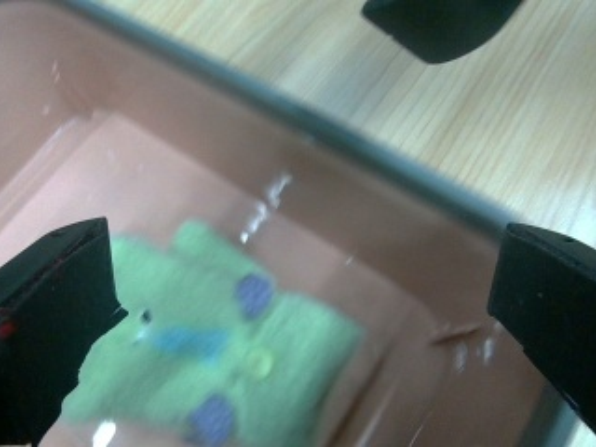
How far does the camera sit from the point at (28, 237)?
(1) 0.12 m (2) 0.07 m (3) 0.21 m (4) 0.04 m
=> 3
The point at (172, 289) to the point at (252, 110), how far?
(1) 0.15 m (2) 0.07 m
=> 2
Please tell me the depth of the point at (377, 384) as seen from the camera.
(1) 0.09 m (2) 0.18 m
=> 2
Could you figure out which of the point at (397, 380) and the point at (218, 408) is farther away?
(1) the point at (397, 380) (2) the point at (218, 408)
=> 1
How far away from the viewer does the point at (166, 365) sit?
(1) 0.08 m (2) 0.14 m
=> 2
